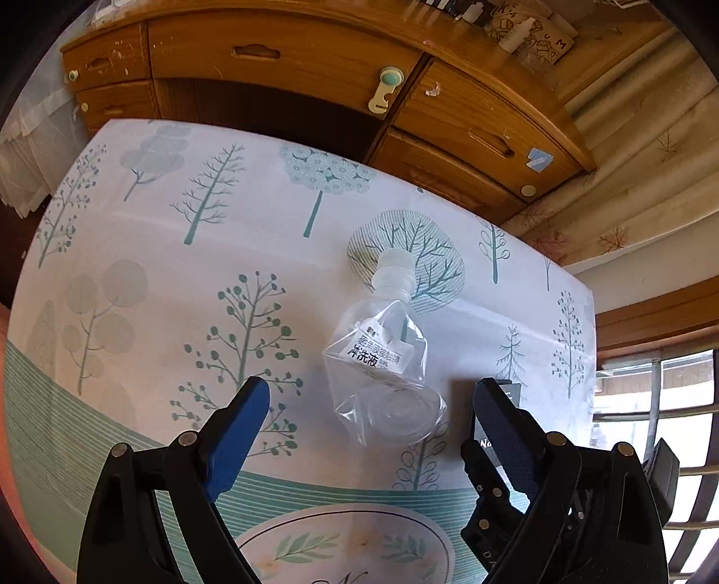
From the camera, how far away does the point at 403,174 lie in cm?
49.4

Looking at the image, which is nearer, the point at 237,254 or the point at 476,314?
the point at 237,254

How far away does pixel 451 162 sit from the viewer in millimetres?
437

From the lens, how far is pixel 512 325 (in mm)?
230

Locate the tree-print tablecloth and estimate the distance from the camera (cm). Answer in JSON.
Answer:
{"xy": [179, 279], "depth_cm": 14.9}

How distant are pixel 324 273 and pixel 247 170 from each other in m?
0.106

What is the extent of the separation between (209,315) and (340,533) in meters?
0.171

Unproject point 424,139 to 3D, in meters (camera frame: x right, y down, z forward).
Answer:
(0.095, -0.291, 0.406)

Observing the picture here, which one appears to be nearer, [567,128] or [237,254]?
[237,254]

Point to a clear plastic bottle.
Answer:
[386, 359]

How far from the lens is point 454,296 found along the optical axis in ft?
0.701

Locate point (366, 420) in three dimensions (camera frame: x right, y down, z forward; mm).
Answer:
(-1, 54, 127)

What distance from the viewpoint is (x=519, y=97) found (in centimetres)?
26.9

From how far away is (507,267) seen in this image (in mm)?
245

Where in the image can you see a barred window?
(664, 426)

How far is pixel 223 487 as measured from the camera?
0.065 metres

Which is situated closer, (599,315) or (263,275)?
(263,275)

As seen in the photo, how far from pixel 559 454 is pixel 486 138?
0.468 metres

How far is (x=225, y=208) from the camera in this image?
169 mm

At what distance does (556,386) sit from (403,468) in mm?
191
